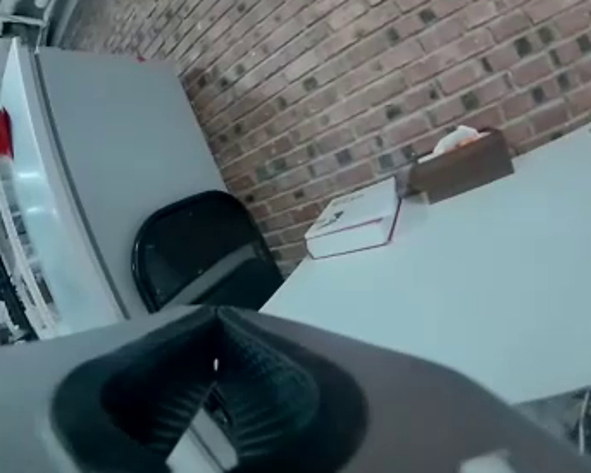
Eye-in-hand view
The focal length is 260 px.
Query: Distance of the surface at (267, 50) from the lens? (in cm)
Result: approx. 68.8 centimetres
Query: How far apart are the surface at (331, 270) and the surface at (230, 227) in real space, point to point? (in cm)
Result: approx. 35.7 centimetres
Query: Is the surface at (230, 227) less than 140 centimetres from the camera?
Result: yes
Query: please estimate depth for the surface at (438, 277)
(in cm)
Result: approx. 36.8 centimetres
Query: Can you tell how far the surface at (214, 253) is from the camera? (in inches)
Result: approx. 26.8 inches
